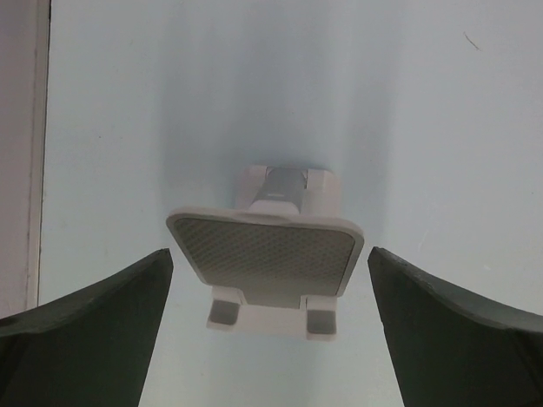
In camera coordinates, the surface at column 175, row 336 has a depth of 9.3 in.
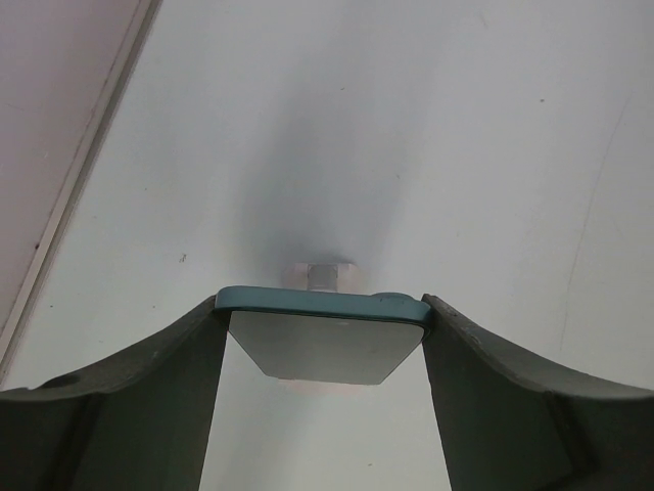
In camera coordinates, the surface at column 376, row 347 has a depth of 6.1 in.
